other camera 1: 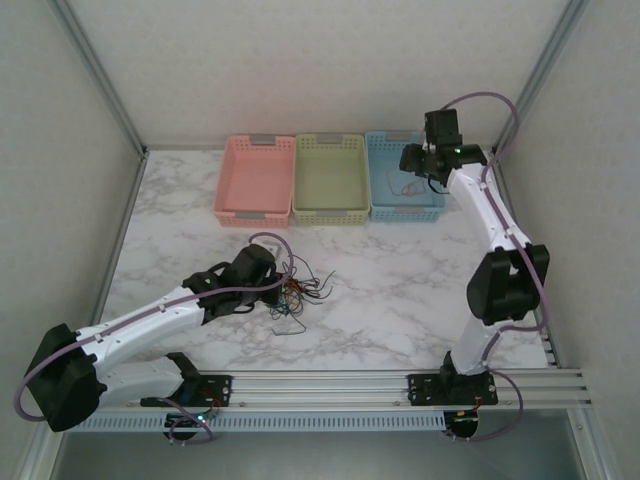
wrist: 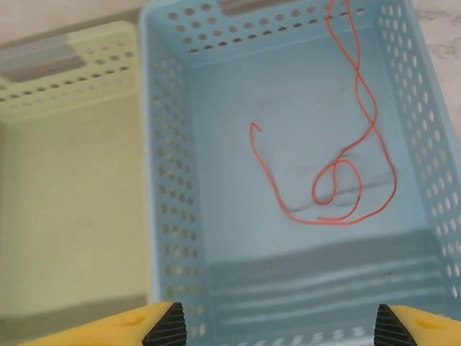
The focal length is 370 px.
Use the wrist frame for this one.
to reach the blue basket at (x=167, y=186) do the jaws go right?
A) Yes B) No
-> B
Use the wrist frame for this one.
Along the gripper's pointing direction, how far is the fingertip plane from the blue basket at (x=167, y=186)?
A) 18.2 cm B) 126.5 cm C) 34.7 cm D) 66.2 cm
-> A
